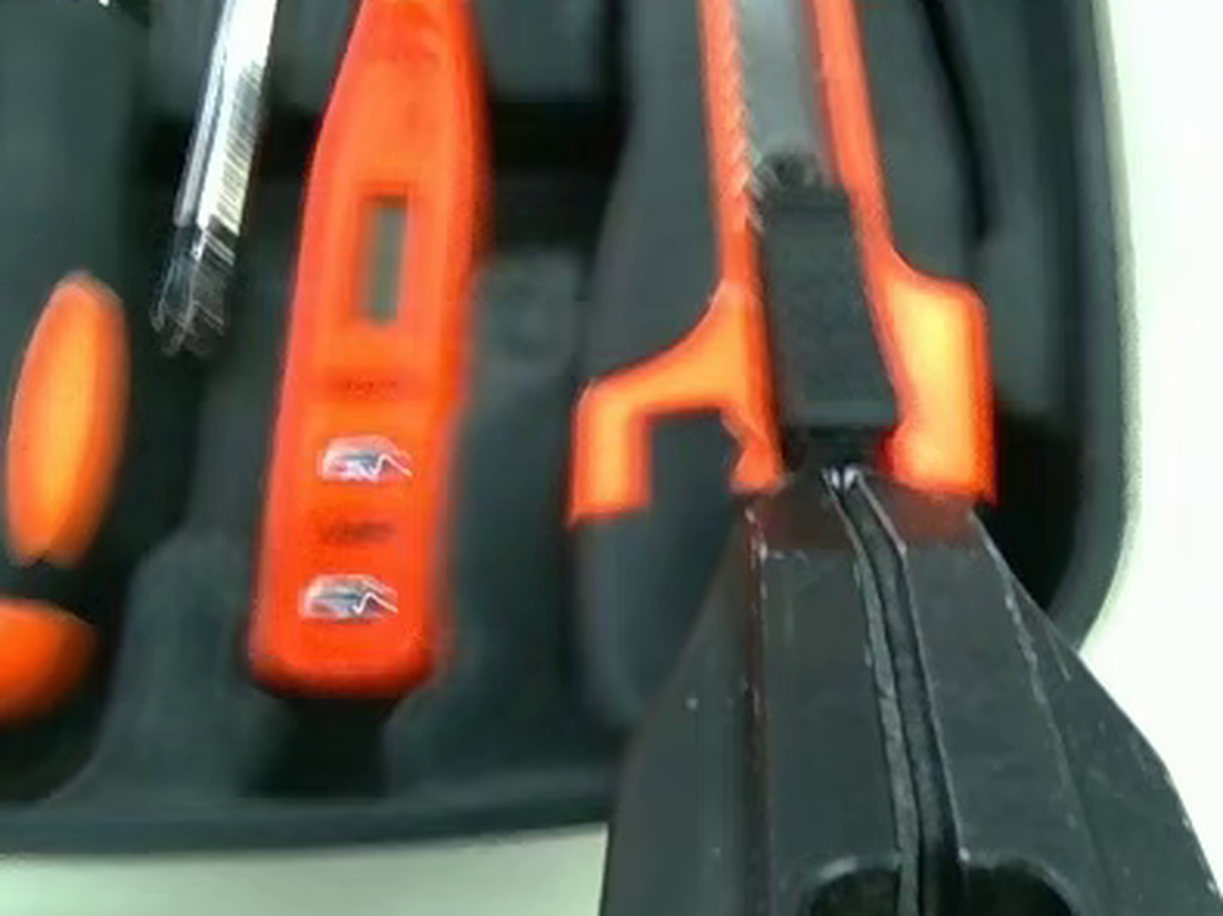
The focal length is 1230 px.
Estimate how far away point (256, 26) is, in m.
0.143
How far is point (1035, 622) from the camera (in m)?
0.071
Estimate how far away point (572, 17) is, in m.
0.142
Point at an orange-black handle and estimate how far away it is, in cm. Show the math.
Location: (349, 622)
Edge pixels: (298, 263), (470, 284)
Span in the image = √((470 − 298)² + (284 − 263)²) = 173 px
True span ≈ 1.8 cm
Distance from the camera = focal length × true span / span in the image = 1230 × 1.8 / 173 = 12.8 cm
